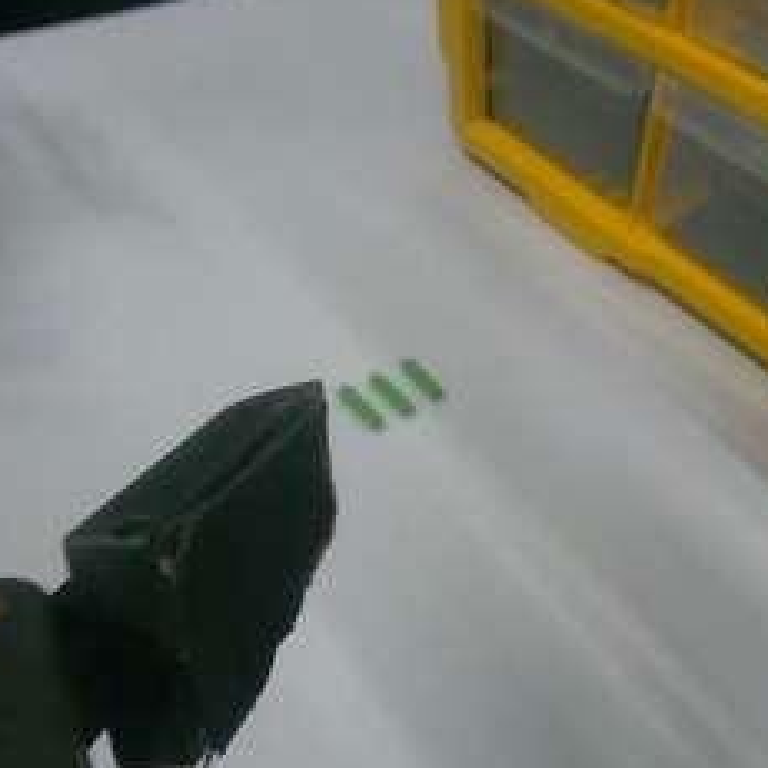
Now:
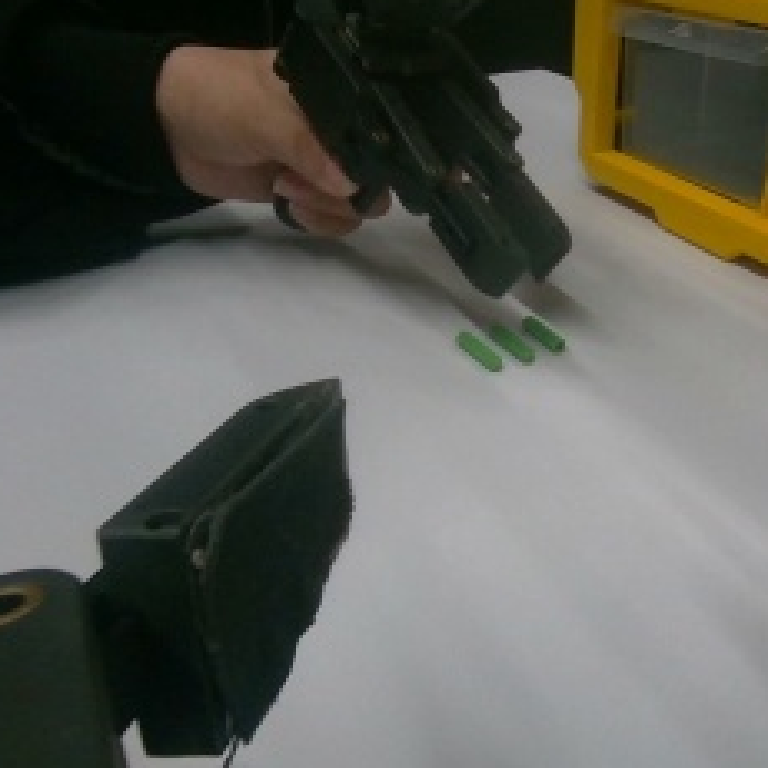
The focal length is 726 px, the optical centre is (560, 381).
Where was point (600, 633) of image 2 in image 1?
[482, 715]
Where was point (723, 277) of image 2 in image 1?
[594, 283]
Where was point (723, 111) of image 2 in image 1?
[591, 112]
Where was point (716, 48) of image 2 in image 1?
[581, 60]
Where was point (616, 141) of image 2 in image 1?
[488, 108]
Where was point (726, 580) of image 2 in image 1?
[584, 650]
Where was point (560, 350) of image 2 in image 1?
[441, 397]
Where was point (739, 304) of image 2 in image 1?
[608, 319]
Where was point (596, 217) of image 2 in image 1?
[470, 197]
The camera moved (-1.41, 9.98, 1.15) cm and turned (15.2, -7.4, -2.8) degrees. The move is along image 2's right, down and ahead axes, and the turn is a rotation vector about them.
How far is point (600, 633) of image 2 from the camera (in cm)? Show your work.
Match in image 1: (482, 715)
Lens distortion: small
With the camera's turn undone = (482, 715) rotated by (-15.2, 7.4, 2.8) degrees = (547, 981)
Parallax in y = 981 - 633 = 348 px
Pixels from centre = 981 - 381 = 600 px
Depth = (focal length * move down - pixels from centre * move ahead) / parallax = (726 * 9.98 - 600 * 1.15) / 348 = (7245.48 - 690) / 348 = 6555.48 / 348 = 18.8 cm
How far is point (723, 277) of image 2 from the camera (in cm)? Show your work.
Match in image 1: (594, 283)
Lens distortion: small
With the camera's turn undone = (594, 283) rotated by (-15.2, 7.4, 2.8) degrees = (690, 481)
Parallax in y = 481 - 277 = 204 px
Pixels from centre = 481 - 381 = 100 px
Depth = (focal length * move down - pixels from centre * move ahead) / parallax = (726 * 9.98 - 100 * 1.15) / 204 = (7245.48 - 115) / 204 = 7130.48 / 204 = 35.0 cm
